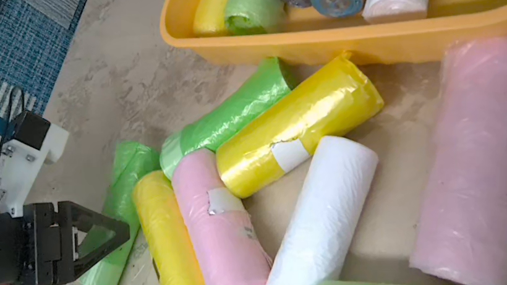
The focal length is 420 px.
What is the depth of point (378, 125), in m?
0.32
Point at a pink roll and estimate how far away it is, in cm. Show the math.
Position in the image: (497, 73)
Endpoints: (463, 284), (504, 38)
Apparent span = sqrt((504 - 463)^2 + (284 - 38)^2) = 249 px
True span ≈ 13.0 cm
Depth = focal length * true span / apparent span = 420 * 13.0 / 249 = 21.9 cm
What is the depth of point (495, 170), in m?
0.22
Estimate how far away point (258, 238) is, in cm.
35.5
